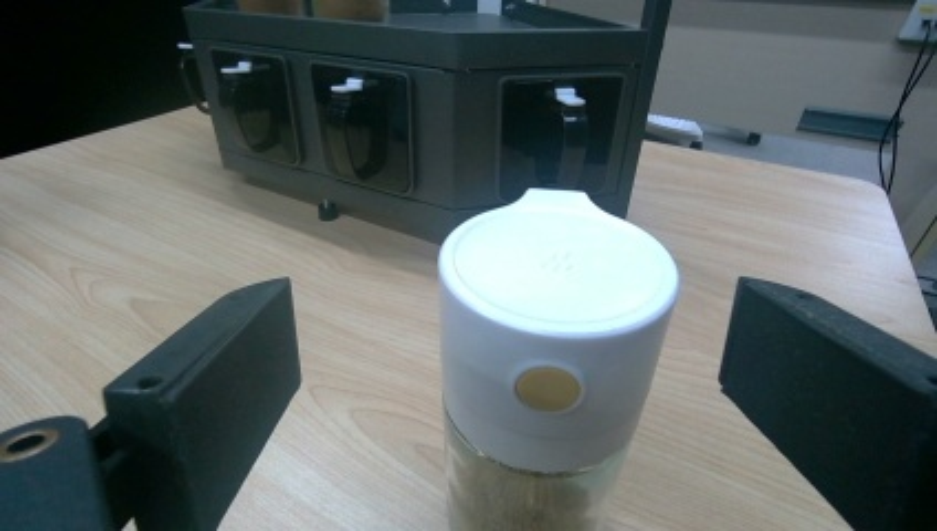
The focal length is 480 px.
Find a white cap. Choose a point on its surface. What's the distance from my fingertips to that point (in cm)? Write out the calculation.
Where the fingertips would meet: at (505, 293), depth ~ 11.2 cm
White cap: at (558, 277), depth ~ 11.3 cm
Forward = object depth - fingertip depth = 11.3 - 11.2 = 0.1 cm
Right of the fingertips ~ 1.2 cm
Down from the fingertips ~ -0.4 cm
Distance = sqrt(forward**2 + right**2 + down**2) = sqrt(0.1**2 + 1.2**2 + (-0.4)**2) = 1.3 cm
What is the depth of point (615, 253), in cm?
12.2
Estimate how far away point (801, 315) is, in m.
0.08
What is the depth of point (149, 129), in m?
0.60
